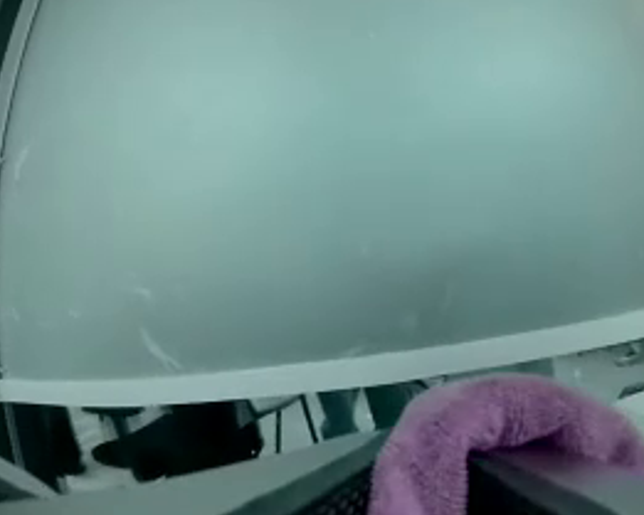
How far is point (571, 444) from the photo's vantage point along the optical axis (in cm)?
8.0

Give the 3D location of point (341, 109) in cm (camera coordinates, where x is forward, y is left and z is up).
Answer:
(61.6, -2.6, 25.3)

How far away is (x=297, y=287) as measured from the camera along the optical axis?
61.2cm

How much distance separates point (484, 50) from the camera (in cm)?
56.0

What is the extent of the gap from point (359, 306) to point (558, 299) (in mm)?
321

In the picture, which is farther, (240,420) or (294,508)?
(240,420)

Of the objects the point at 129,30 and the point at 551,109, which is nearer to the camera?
the point at 551,109

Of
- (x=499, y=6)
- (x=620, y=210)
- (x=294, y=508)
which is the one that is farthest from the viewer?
(x=499, y=6)

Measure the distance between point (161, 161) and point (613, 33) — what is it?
2.963ft

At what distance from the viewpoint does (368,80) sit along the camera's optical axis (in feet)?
1.995

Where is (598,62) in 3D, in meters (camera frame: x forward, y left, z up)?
(0.503, -0.487, 0.367)

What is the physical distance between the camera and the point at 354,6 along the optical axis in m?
0.628

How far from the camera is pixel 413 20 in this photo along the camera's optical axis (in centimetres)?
59.7

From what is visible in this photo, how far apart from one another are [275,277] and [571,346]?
0.491m

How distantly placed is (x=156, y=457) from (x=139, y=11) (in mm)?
1316

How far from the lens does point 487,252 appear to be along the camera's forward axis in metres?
0.539

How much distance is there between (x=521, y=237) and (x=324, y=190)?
1.085ft

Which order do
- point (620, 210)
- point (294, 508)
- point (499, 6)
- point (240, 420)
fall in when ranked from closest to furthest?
point (294, 508) < point (620, 210) < point (499, 6) < point (240, 420)

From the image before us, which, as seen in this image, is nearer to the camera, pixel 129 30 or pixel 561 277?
pixel 561 277

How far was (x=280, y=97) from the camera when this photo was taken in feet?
2.120

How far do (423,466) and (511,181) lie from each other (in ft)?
1.868

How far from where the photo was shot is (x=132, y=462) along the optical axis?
4.055ft

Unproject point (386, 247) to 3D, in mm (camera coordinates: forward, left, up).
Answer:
(580, -99, 15)
